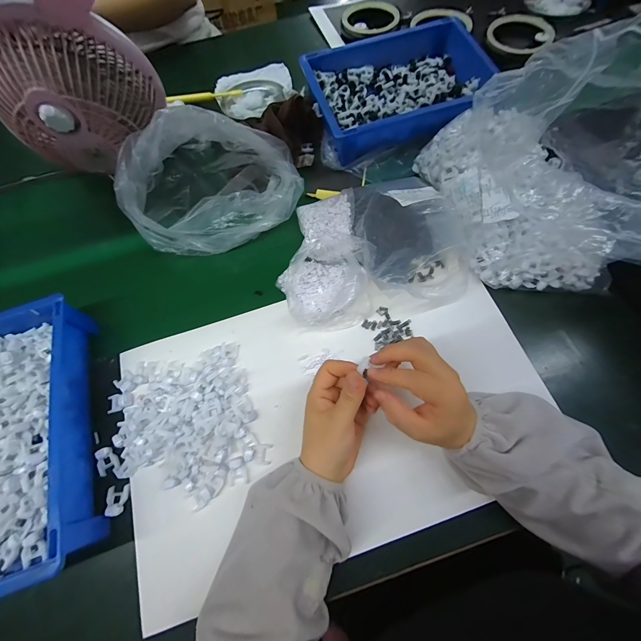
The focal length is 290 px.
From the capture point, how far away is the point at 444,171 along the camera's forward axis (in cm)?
40.6

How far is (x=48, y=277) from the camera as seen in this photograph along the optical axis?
601mm

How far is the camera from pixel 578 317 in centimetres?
39.0

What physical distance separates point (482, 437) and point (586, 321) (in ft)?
0.834

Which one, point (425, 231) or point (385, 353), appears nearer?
point (385, 353)

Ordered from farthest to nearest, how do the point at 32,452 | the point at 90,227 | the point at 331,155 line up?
the point at 90,227 > the point at 331,155 > the point at 32,452

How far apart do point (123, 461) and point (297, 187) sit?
0.430m

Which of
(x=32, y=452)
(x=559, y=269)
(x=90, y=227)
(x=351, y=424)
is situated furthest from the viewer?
(x=90, y=227)

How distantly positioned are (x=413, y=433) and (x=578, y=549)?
0.605 feet

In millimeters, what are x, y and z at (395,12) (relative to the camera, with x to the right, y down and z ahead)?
(166, -678, 640)

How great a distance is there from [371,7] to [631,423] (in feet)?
2.957

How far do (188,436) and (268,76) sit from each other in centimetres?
68.1

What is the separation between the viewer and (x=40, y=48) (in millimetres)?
339

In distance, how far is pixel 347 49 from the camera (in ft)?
1.738

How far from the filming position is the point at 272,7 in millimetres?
1766

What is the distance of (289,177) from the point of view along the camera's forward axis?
43.6cm

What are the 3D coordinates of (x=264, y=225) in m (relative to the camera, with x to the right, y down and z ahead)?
(-0.086, -0.146, 0.448)

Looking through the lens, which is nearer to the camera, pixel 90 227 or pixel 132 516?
pixel 132 516

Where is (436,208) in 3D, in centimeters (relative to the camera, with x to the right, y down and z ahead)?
(15.9, -15.3, 39.7)

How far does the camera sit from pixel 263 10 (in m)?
1.757

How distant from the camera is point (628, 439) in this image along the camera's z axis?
329 millimetres

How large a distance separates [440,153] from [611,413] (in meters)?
0.403

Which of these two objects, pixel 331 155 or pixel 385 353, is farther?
pixel 331 155
